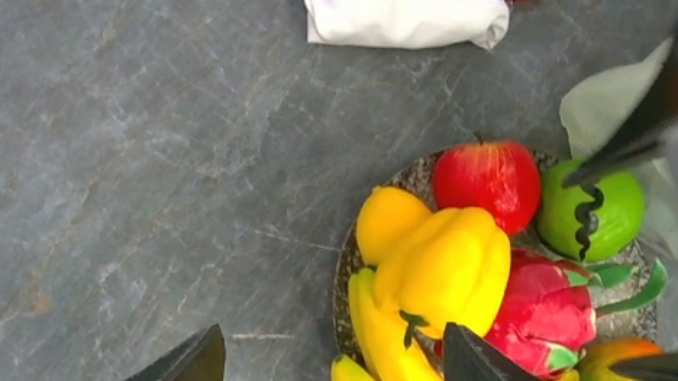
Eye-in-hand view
### If this photo were flipped upside down, would the red apple appear above the yellow pepper at x=444, y=273?
no

### If the red apple had to be moved to sit on the centre marker, should it go right or left?
left

### Pushing it away from the image centre, which direction does the yellow pepper at x=444, y=273 go: left or right?
right

